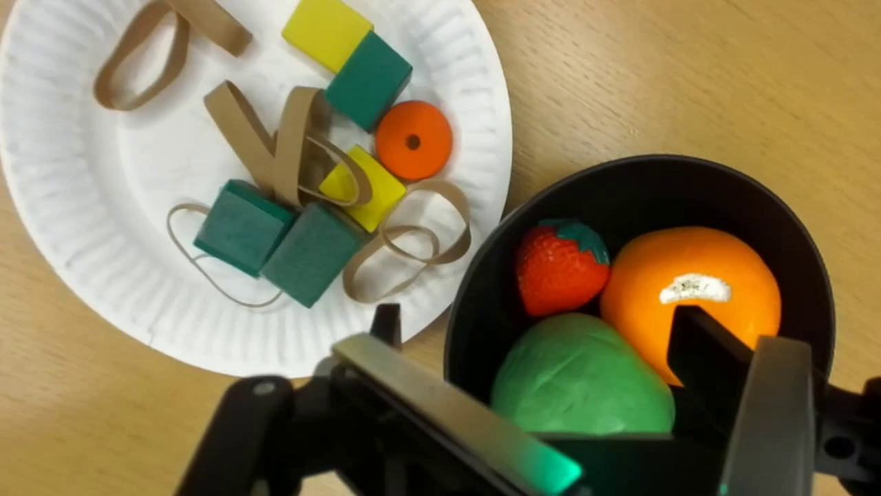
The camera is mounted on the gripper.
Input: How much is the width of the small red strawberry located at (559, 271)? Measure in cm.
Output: Approximately 4.2 centimeters.
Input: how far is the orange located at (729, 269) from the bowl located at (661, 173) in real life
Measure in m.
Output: That's roughly 0.048 meters.
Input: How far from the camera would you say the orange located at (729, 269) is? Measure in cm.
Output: Roughly 20.8 centimeters.
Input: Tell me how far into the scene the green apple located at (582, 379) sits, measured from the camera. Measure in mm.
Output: The camera is 198 millimeters from the green apple located at (582, 379).
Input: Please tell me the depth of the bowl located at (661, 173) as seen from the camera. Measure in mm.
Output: The depth is 210 millimeters.
